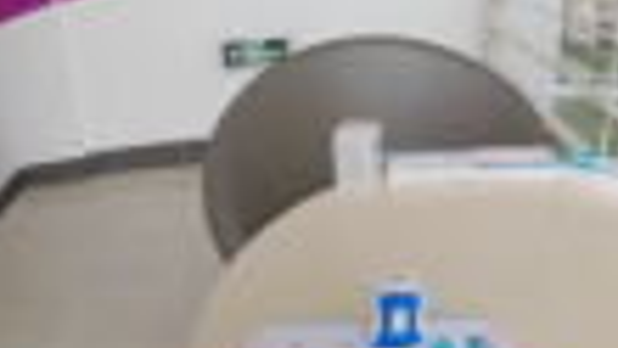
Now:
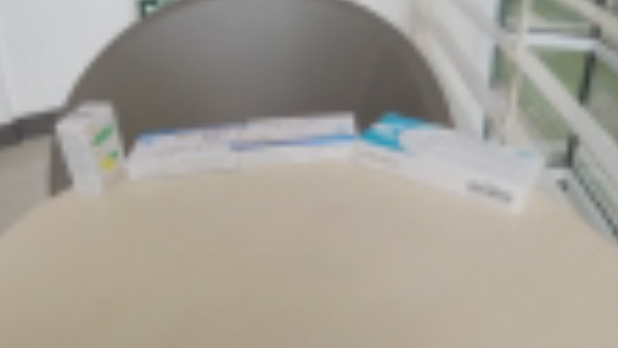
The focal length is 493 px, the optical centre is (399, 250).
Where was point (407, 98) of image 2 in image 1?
[526, 139]
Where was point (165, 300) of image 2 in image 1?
[482, 260]
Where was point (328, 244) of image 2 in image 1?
[574, 228]
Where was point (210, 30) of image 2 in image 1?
[349, 76]
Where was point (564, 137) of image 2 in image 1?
hidden
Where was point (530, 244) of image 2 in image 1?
out of view
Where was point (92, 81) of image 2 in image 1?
[241, 113]
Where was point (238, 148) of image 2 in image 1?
[480, 166]
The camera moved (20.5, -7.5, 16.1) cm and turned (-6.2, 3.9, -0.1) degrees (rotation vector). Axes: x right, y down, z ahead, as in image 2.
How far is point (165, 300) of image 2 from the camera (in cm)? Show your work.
In image 1: (482, 260)
Lens distortion: too large to triangulate
Depth by eye ≈ 30.6 cm
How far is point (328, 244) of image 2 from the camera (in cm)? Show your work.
In image 1: (574, 228)
Lens distortion: too large to triangulate
Depth by eye ≈ 35.5 cm
